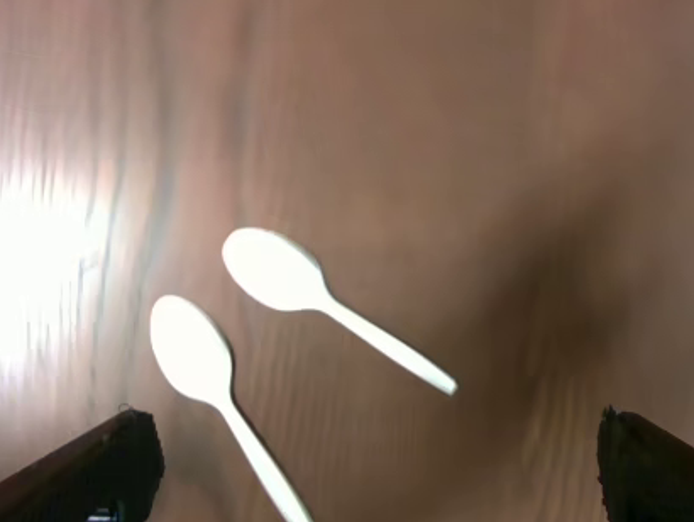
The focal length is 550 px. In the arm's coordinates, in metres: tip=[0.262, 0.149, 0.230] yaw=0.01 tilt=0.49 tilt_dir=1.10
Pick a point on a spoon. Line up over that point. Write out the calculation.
Spoon: at (273, 266)
Going straight down, the gripper lands at: (274, 294)
Gap right in the picture ≈ -0.001 m
Gap up in the picture ≈ 0.017 m
Picture right, in the arm's axes = (cos(yaw), sin(yaw)) = (cos(0.01), sin(0.01)) = (1.000, 0.010)
Picture up, in the arm's axes = (-sin(yaw), cos(yaw)) = (-0.010, 1.000)
Move = gap right × picture right + gap up × picture up = -0.001 × (1.000, 0.010) + 0.017 × (-0.010, 1.000) = (-0.001, 0.017) m
Goal = tip + move = (0.262, 0.149) + (-0.001, 0.017) = (0.261, 0.166) m
Distance to move = √((-0.001)² + 0.017²) = 0.017 m
Lined up already (within 0.02 m)? 0.017 < 0.02, so yes
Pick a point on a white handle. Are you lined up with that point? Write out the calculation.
White handle: at (390, 346)
Going straight down, the gripper lands at: (274, 294)
Gap right in the picture ≈ 0.072 m
Gap up in the picture ≈ -0.034 m
Picture right, in the arm's axes = (cos(yaw), sin(yaw)) = (cos(0.01), sin(0.01)) = (1.000, 0.010)
Picture up, in the arm's axes = (-sin(yaw), cos(yaw)) = (-0.010, 1.000)
Move = gap right × picture right + gap up × picture up = 0.072 × (1.000, 0.010) + (-0.034) × (-0.010, 1.000) = (0.072, -0.033) m
Goal = tip + move = (0.262, 0.149) + (0.072, -0.033) = (0.334, 0.116) m
Distance to move = √(0.072² + (-0.033)²) = 0.079 m
Lined up (within 0.02 m)? 0.079 ≥ 0.02, so no
